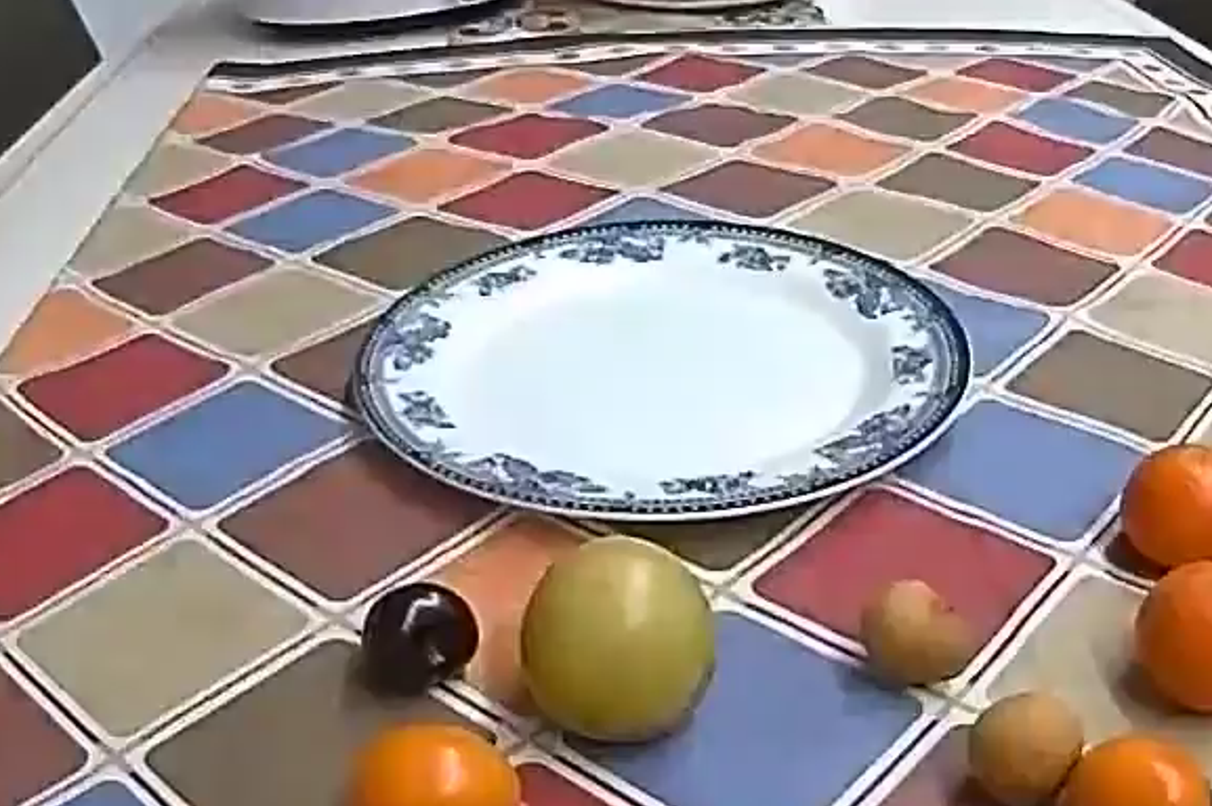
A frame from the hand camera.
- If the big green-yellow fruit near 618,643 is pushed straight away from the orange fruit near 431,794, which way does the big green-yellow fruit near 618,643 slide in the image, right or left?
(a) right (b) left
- a
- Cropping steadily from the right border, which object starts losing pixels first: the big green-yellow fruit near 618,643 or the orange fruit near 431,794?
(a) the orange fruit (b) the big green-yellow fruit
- b
